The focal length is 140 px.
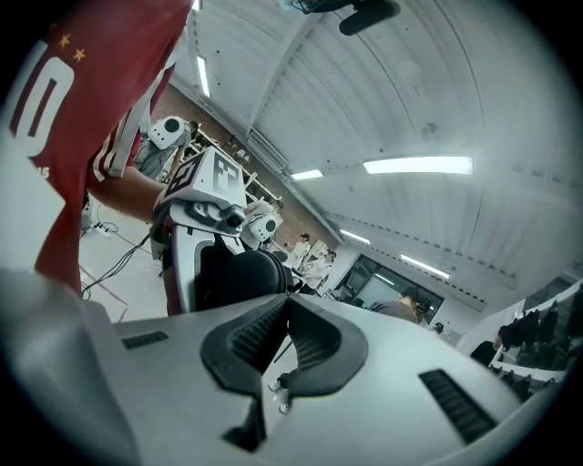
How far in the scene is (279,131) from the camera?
2.691 metres

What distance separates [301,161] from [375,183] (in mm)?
1906

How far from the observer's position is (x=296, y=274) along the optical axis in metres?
2.805

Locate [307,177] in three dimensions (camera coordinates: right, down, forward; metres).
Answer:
(0.365, -1.125, 2.923)

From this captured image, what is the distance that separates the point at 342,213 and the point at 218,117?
4888mm

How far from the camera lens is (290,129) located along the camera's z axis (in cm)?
242.3

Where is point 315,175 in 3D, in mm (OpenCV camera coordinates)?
(496, -1058, 2636)

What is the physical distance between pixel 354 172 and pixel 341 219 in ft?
8.228

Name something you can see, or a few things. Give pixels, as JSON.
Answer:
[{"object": "case", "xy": [239, 276]}]

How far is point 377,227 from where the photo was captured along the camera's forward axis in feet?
10.765

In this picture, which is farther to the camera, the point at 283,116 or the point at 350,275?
the point at 350,275

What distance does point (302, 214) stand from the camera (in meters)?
4.961

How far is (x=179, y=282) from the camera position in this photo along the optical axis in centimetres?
9.0

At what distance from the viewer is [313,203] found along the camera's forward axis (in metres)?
4.881

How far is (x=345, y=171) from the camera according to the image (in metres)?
2.343

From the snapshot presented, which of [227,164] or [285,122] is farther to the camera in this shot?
[285,122]

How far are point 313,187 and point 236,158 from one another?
2.357 meters

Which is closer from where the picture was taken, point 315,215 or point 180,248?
point 180,248
